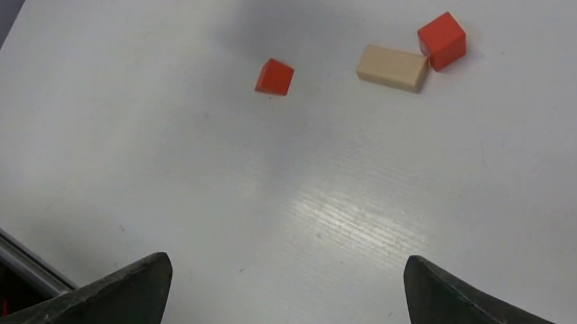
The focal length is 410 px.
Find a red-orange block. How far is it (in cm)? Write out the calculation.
Pixel: (441, 36)
Edges: (431, 23), (455, 60)
Size in the image = √((455 - 431)² + (60 - 23)²) = 44 px
True size ≈ 3.9 cm
Depth = focal length · true size / size in the image = 410 · 3.9 / 44 = 36.3 cm
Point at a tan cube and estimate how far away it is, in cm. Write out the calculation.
Pixel: (390, 68)
Edges: (361, 61), (426, 75)
Size in the image = √((426 - 361)² + (75 - 61)²) = 66 px
True size ≈ 6.1 cm
Depth = focal length · true size / size in the image = 410 · 6.1 / 66 = 37.9 cm
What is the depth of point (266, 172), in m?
0.407
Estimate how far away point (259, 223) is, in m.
0.397
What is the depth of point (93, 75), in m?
0.535
